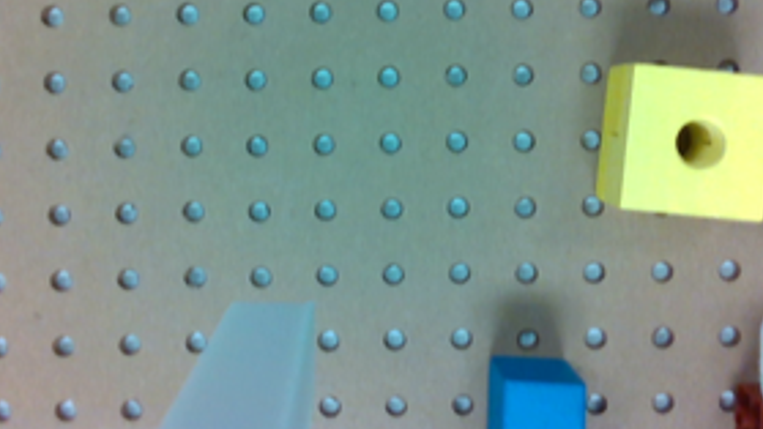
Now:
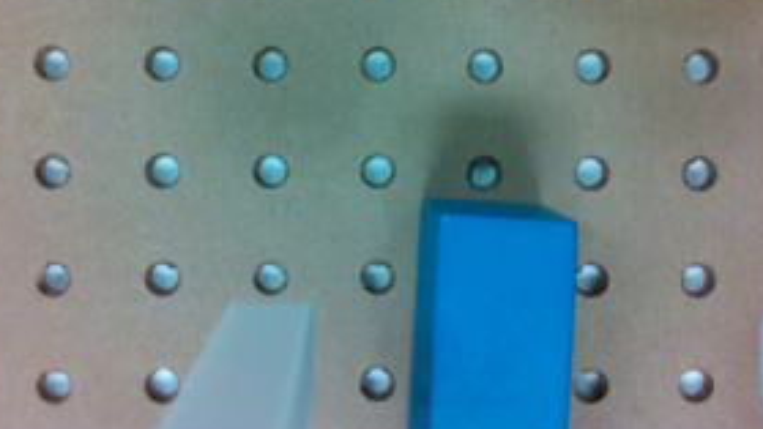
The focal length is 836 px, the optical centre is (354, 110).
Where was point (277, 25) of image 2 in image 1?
[397, 251]
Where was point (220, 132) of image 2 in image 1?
[364, 317]
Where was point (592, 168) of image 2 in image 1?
[595, 333]
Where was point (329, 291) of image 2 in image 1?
[433, 413]
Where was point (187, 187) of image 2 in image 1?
[345, 351]
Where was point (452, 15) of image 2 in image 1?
[505, 242]
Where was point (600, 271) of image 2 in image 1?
[602, 398]
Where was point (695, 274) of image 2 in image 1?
[662, 398]
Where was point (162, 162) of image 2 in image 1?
[329, 335]
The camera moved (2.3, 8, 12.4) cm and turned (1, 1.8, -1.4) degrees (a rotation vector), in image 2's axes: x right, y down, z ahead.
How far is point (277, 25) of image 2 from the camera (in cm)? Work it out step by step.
Same point in image 1: (397, 251)
Lens distortion: small
Without the rotation = (397, 251) rotated by (-1, -1.8, 1.4) degrees = (367, 267)
Parallax in y = 267 - 25 = 242 px
Pixels from centre = 267 - 110 = 157 px
Depth = (focal length * move down - pixels from centre * move ahead) / parallax = (836 * 8 - 157 * 12.4) / 242 = (6688 - 1946.8) / 242 = 4741.2 / 242 = 19.6 cm
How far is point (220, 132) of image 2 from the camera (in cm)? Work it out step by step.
Same point in image 1: (364, 317)
Lens distortion: small
Without the rotation = (364, 317) rotated by (-1, -1.8, 1.4) degrees = (332, 332)
Parallax in y = 332 - 132 = 200 px
Pixels from centre = 332 - 110 = 222 px
Depth = (focal length * move down - pixels from centre * move ahead) / parallax = (836 * 8 - 222 * 12.4) / 200 = (6688 - 2752.8) / 200 = 3935.2 / 200 = 19.7 cm
